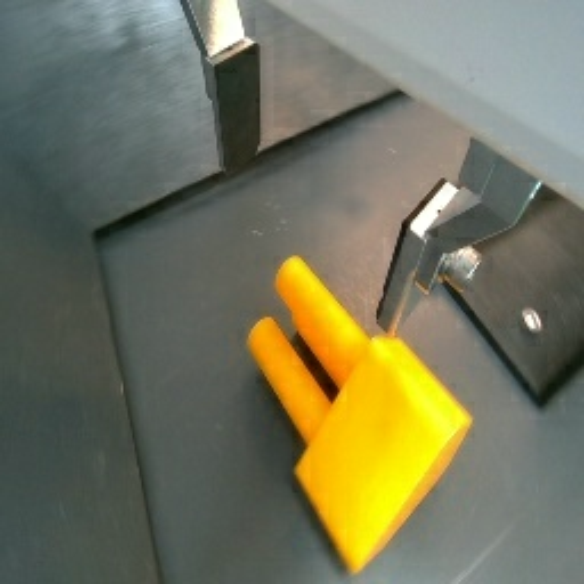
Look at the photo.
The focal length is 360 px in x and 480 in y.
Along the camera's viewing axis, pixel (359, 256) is 253 mm out.
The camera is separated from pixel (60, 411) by 169 mm.
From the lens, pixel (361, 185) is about 286 mm away.
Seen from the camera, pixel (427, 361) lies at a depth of 214 mm.
